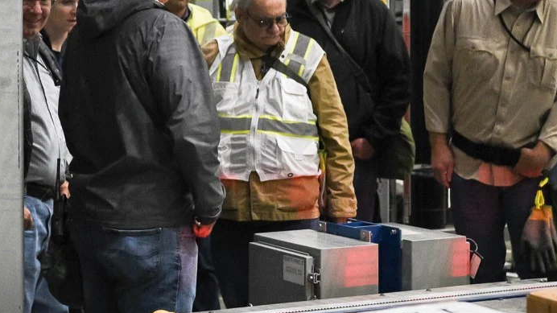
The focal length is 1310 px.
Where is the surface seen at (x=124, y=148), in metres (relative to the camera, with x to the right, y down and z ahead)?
(-0.44, -0.02, 3.72)

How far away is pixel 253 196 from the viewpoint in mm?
4463

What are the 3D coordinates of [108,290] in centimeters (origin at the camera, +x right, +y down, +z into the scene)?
(-51, 40, 390)

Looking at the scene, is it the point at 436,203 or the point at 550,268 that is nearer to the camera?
the point at 550,268

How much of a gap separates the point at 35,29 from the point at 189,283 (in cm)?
132

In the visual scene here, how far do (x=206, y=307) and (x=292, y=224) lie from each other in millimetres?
1372

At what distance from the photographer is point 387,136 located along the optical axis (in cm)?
524

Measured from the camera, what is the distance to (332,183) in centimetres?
468

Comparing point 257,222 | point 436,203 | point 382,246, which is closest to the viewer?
point 382,246

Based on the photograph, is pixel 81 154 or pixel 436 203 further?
pixel 436 203

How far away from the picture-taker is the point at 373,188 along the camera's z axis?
5389 millimetres

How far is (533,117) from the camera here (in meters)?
4.86

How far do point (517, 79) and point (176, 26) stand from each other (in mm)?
1661

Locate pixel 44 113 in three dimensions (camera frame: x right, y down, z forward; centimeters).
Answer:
(-83, -15, 469)

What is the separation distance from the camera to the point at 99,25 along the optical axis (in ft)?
12.3

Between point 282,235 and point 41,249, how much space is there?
2034 millimetres

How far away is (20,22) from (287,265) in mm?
752

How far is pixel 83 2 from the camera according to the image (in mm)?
3864

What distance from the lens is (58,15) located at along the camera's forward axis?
5.24 metres

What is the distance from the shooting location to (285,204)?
445 centimetres

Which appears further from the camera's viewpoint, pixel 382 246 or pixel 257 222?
pixel 257 222

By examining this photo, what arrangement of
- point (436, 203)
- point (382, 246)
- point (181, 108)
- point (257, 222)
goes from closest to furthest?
point (382, 246) < point (181, 108) < point (257, 222) < point (436, 203)

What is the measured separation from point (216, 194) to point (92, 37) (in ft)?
1.90
